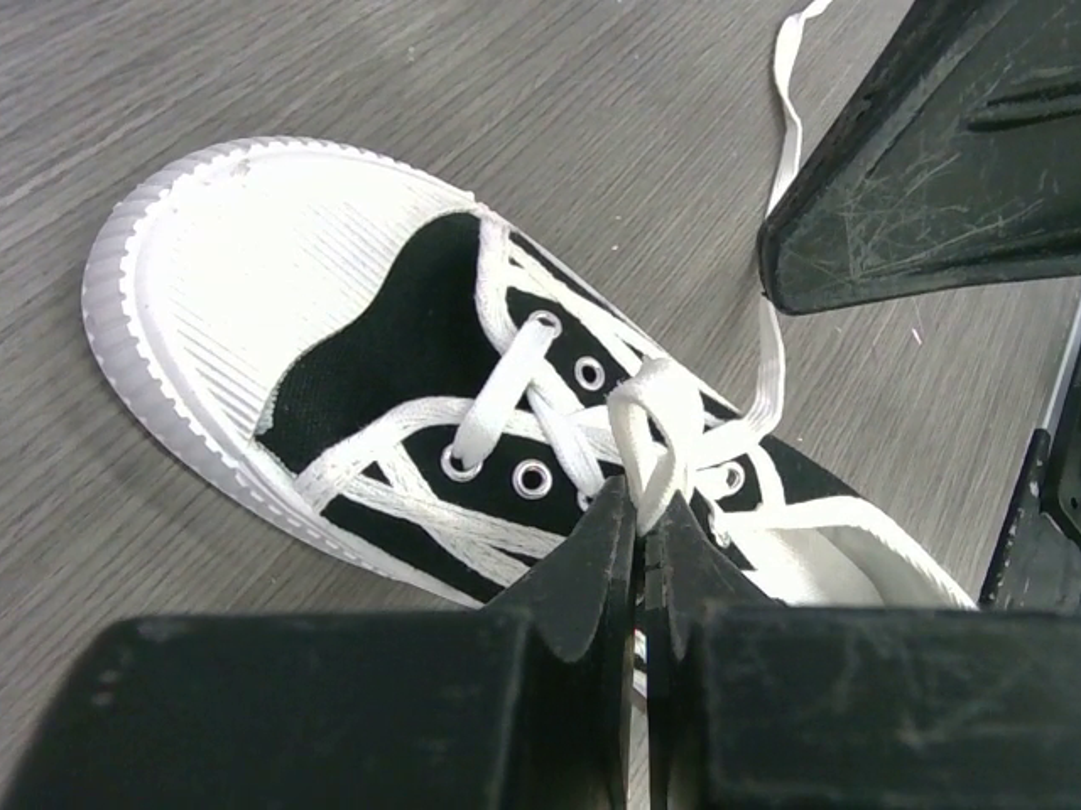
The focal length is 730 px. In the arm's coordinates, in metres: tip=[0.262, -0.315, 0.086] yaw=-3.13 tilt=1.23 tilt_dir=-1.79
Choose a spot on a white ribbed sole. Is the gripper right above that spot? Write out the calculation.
White ribbed sole: pixel (195, 388)
Spot straight below the gripper: (501, 532)
Offset right in the image ≈ -0.080 m
Offset up in the image ≈ 0.019 m
Image right, in the arm's axes = (cos(yaw), sin(yaw)) = (cos(-3.13), sin(-3.13)) = (-1.000, -0.012)
Image up, in the arm's axes = (-sin(yaw), cos(yaw)) = (0.012, -1.000)
Move = offset right × image right + offset up × image up = -0.080 × (-1.000, -0.012) + 0.019 × (0.012, -1.000) = (0.080, -0.018) m
Goal = tip + move = (0.262, -0.315) + (0.080, -0.018) = (0.342, -0.333) m
Length of the move = √(0.080² + (-0.018)²) = 0.082 m
Lined up (within 0.02 m)? 0.082 ≥ 0.02, so no
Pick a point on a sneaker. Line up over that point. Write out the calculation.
Sneaker: pixel (363, 355)
Spot straight below the gripper: (501, 532)
Offset right in the image ≈ -0.050 m
Offset up in the image ≈ 0.031 m
Image right, in the arm's axes = (cos(yaw), sin(yaw)) = (cos(-3.13), sin(-3.13)) = (-1.000, -0.012)
Image up, in the arm's axes = (-sin(yaw), cos(yaw)) = (0.012, -1.000)
Move = offset right × image right + offset up × image up = -0.050 × (-1.000, -0.012) + 0.031 × (0.012, -1.000) = (0.050, -0.030) m
Goal = tip + move = (0.262, -0.315) + (0.050, -0.030) = (0.312, -0.345) m
Length of the move = √(0.050² + (-0.030)²) = 0.058 m
Lined up already (within 0.02 m)? 0.058 ≥ 0.02, so no
